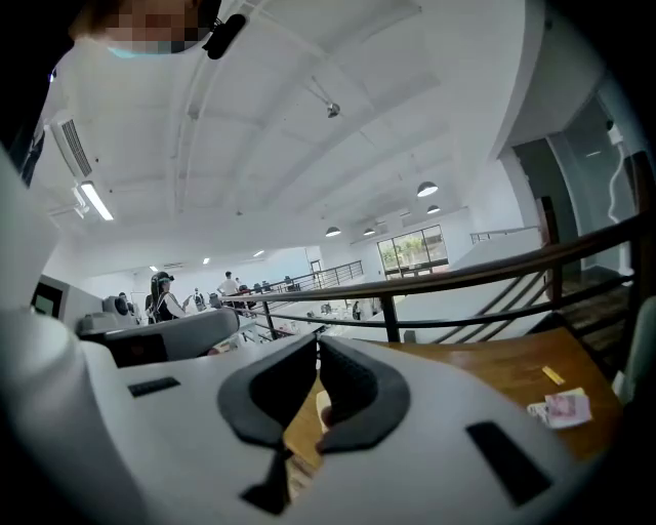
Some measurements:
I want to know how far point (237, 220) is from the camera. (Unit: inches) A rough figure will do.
Maybe 166 inches.
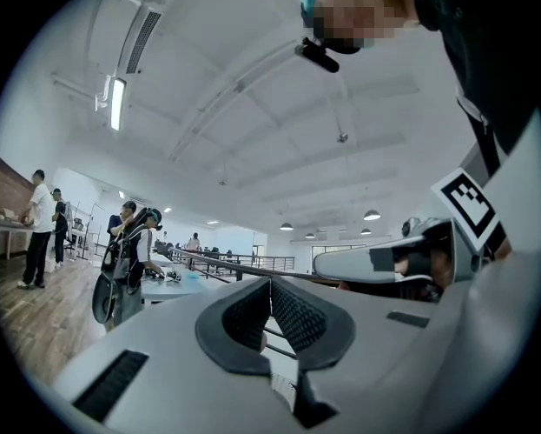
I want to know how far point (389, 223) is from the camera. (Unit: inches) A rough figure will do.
Maybe 196 inches.
